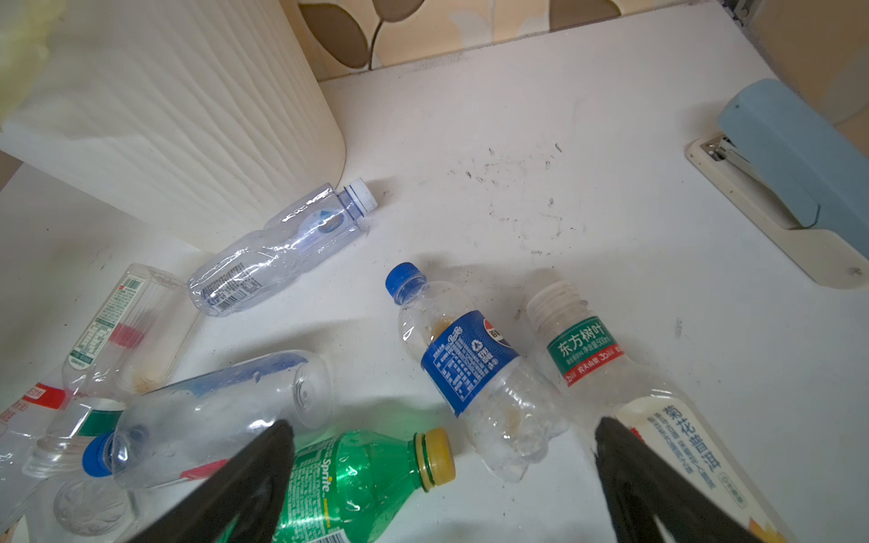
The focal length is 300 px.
Give me the depth of the green bottle. Tell me briefly.
Around 0.185 meters.

What is the separation between the fingertips and the pale blue stapler? Tell me briefly.
Around 0.298 meters to the pale blue stapler.

distance left right from fingers to the green bottle? Answer in a sentence.
It comes to 0.052 meters left.

